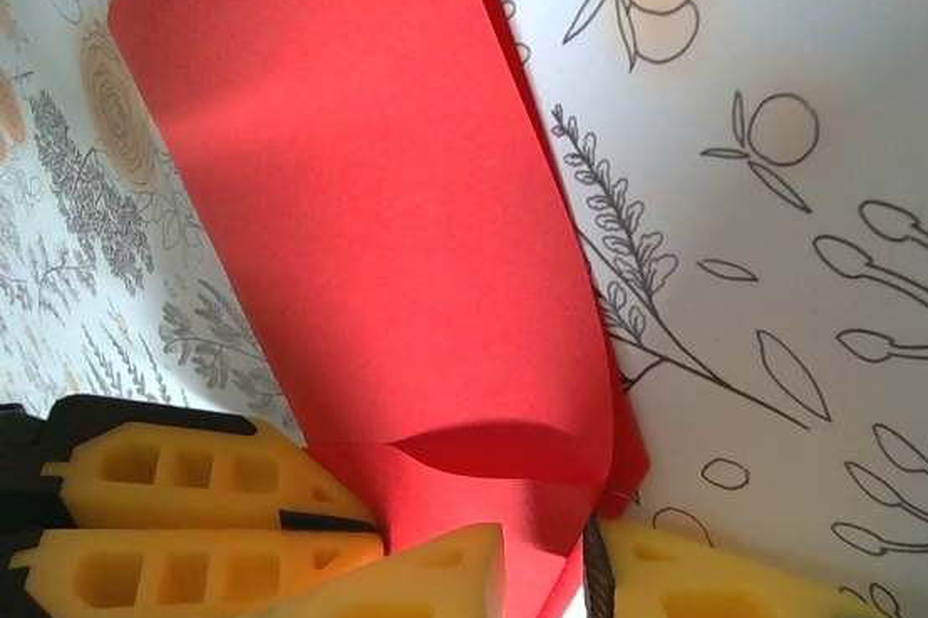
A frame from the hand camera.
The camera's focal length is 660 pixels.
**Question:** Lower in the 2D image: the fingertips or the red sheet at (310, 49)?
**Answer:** The fingertips.

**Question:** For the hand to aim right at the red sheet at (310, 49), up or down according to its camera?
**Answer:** Up.

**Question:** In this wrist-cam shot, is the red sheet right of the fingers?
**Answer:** No.

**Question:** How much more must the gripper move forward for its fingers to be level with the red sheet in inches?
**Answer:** 1.7 inches.

